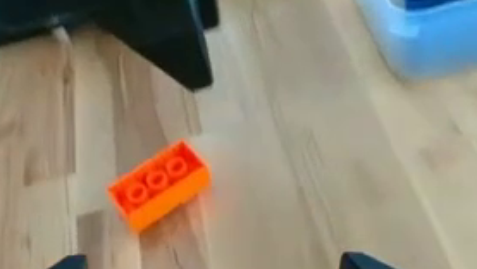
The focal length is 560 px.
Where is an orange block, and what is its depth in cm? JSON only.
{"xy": [162, 185], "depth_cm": 37.2}
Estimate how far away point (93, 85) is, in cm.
48.2
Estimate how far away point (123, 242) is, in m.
0.38
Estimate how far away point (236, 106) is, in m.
0.43
